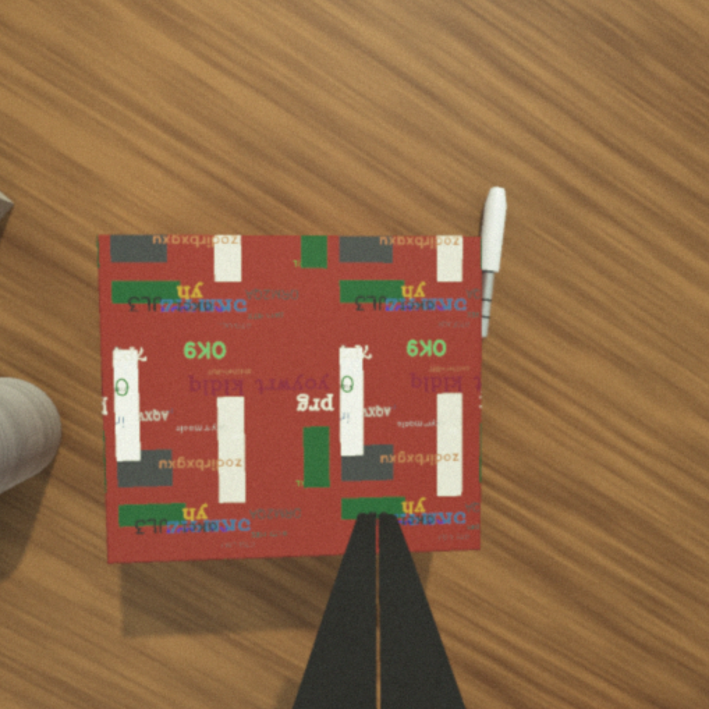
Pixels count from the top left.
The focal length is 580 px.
Give the depth of the plug @ (x=491, y=248) relative to the camera.
1) 437 mm
2) 147 mm
3) 254 mm
3
Tell me: the spot at pixel (x=133, y=209) or the box @ (x=289, y=393), which is nearer the camera?
1) the box @ (x=289, y=393)
2) the spot at pixel (x=133, y=209)
1
camera to the spot at pixel (x=10, y=59) distance pls
1) 116 mm
2) 54 mm
3) 25 mm
4) 248 mm
4
Which of the spot at pixel (x=353, y=365) and the spot at pixel (x=419, y=31) is at the front, depth-wise?
1) the spot at pixel (x=419, y=31)
2) the spot at pixel (x=353, y=365)
2
What's the distance to the spot at pixel (x=429, y=114) from the camera position?
1) 645 mm
2) 408 mm
3) 259 mm
3
